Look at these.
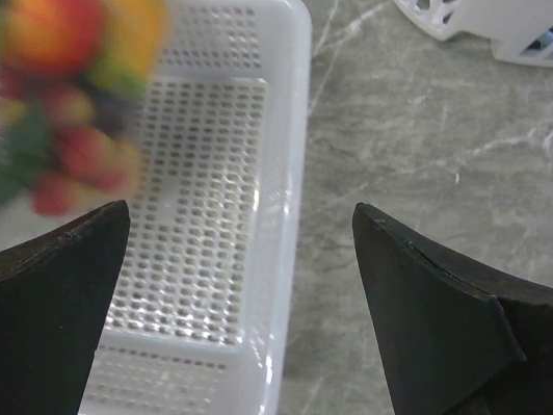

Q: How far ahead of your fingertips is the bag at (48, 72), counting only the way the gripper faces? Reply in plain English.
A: Depth-wise, along the approach, the bag at (48, 72) lies in front of the fingers by 123 mm.
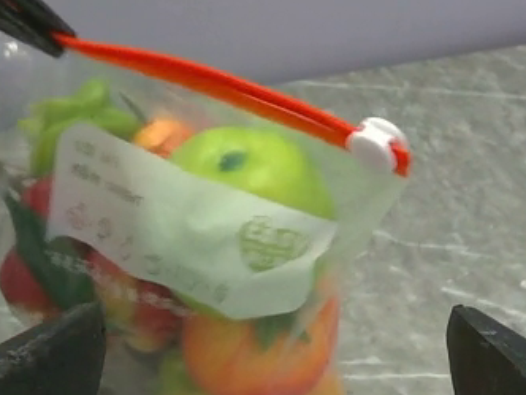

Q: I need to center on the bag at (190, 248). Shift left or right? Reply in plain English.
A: In the photo, the bag at (190, 248) is found to the left of the gripper.
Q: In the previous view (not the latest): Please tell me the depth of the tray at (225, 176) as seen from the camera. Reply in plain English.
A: The tray at (225, 176) sits 412 mm from the camera.
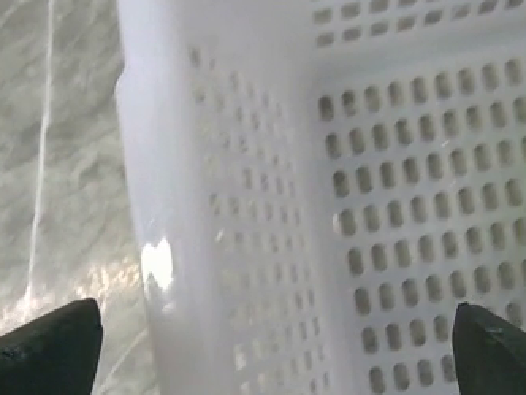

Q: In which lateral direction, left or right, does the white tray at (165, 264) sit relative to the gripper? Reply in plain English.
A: The white tray at (165, 264) lies to the gripper's left.
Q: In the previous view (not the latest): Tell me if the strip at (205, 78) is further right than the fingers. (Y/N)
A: N
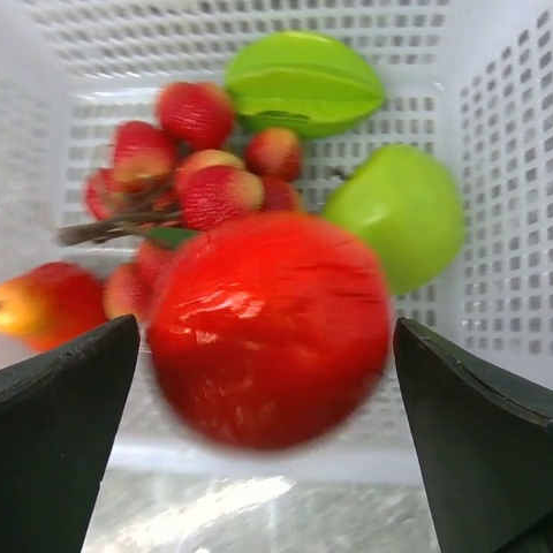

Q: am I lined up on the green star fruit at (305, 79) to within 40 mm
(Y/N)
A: Y
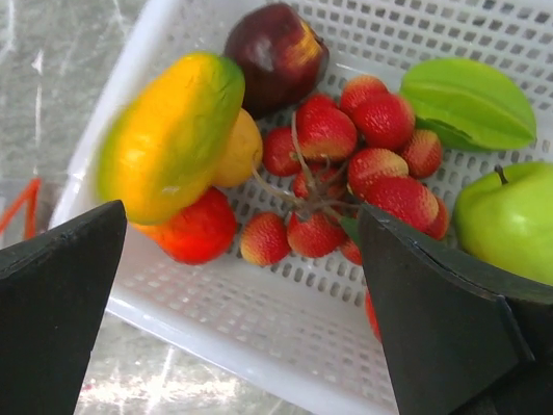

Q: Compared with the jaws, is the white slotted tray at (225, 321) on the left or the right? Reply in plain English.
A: Relative to the end effector, the white slotted tray at (225, 321) falls on the left.
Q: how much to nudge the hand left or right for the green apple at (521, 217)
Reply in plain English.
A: To be in line with the green apple at (521, 217), the fingertips should slide 159 mm to the right.
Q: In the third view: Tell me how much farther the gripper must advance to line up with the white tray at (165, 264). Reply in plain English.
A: The axial distance from the jaws to the white tray at (165, 264) is 10 mm.
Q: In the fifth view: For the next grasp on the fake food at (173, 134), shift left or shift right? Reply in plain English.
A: The fake food at (173, 134) lies to the gripper's left.
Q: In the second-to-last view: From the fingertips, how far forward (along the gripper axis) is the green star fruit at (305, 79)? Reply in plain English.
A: The along-axis distance from the fingertips to the green star fruit at (305, 79) works out to 169 mm.
